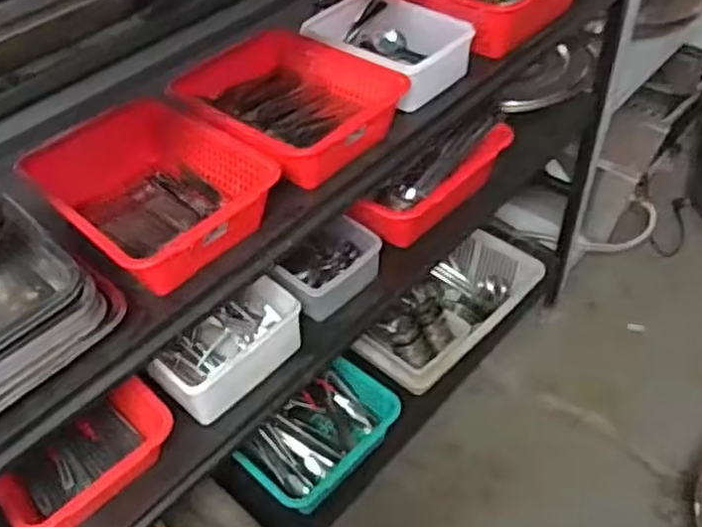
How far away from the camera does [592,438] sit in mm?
1629

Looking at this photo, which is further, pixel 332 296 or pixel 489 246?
pixel 489 246

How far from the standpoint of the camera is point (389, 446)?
1.776 metres

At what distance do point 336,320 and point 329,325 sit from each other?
0.019m

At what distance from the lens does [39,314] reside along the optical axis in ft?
2.193

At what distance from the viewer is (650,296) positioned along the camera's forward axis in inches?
84.12

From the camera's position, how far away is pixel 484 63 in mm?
1105

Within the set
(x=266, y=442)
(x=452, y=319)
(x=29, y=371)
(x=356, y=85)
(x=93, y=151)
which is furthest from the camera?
(x=452, y=319)

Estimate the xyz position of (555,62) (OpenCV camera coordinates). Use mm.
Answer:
(472, -468, 1600)

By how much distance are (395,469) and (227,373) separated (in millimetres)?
1035

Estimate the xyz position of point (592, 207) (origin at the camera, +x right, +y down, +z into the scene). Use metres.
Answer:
(0.680, -0.161, 1.998)

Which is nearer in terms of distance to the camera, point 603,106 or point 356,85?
point 356,85

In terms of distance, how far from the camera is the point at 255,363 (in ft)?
3.440

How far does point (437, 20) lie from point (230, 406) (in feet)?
2.258

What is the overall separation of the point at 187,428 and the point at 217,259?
0.310 m

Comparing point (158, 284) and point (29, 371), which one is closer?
point (29, 371)

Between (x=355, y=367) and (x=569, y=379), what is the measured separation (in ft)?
2.740

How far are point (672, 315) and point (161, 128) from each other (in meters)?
1.744

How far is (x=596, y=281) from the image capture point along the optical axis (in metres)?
2.057

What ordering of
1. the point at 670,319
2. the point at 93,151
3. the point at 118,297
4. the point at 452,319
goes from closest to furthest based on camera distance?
the point at 118,297
the point at 93,151
the point at 452,319
the point at 670,319

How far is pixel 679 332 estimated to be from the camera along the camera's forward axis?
2.127 m

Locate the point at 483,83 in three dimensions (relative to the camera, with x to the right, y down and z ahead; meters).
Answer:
(0.213, -0.292, 1.113)

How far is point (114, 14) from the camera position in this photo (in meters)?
0.573
